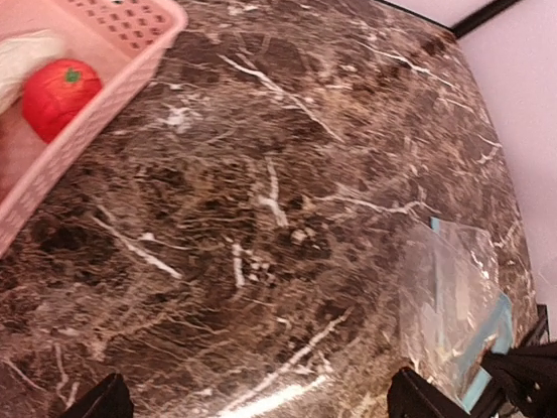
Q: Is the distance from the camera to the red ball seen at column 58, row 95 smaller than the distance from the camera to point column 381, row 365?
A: yep
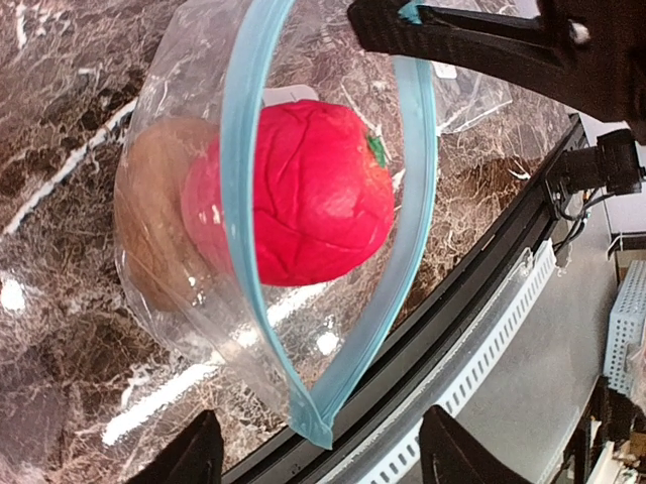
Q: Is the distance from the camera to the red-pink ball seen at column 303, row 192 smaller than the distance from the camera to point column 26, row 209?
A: yep
